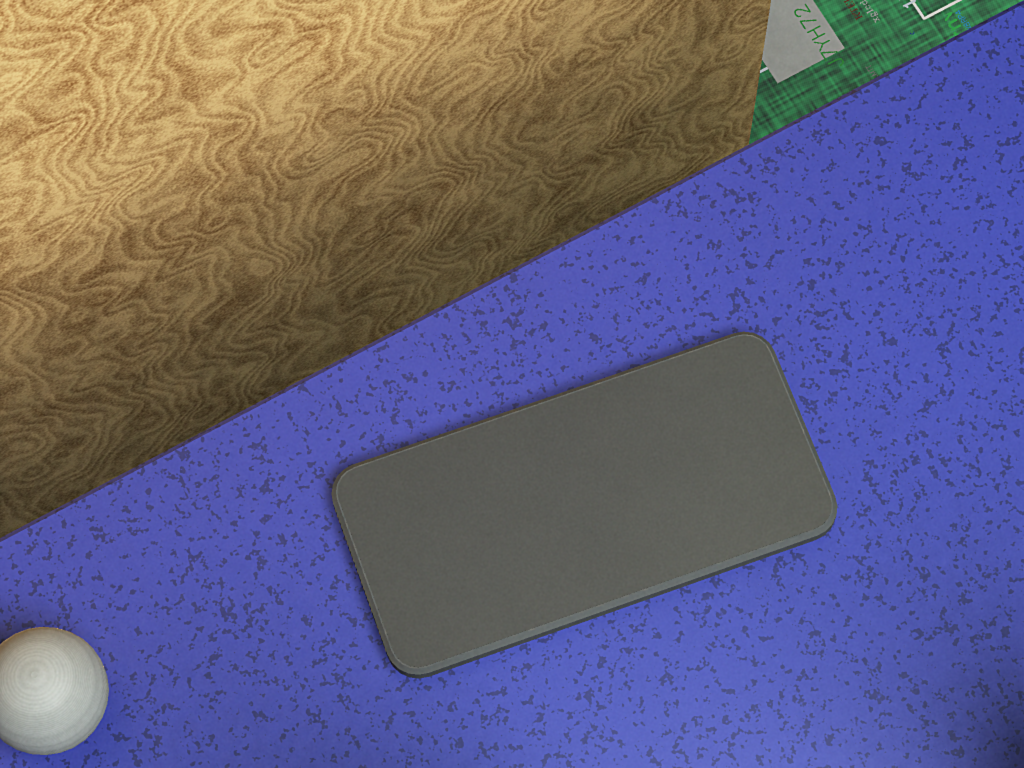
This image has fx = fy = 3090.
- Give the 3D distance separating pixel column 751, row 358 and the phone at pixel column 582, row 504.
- About 7.5 cm, straight-line.
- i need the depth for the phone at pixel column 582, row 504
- Roughly 99.3 cm.
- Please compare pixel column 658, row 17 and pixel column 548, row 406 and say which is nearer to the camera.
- Going with pixel column 548, row 406.
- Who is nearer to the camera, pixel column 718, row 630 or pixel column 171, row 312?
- That's pixel column 718, row 630.
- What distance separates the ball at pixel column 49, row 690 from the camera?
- I'd estimate 94.2 cm.
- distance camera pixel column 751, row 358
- It's 101.0 cm away.
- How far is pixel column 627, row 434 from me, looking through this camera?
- Pixel column 627, row 434 sits about 100.1 cm away.
